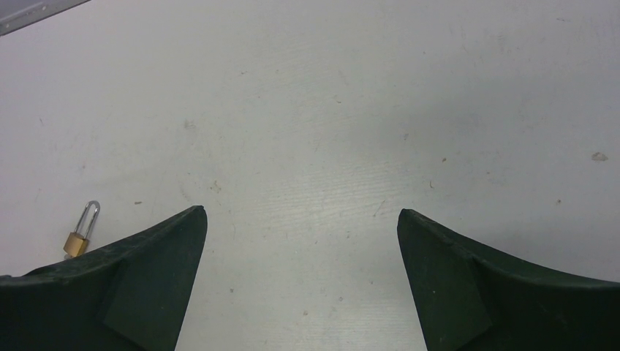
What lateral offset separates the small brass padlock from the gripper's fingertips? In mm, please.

Left: 326 mm

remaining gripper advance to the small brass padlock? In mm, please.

About 130 mm

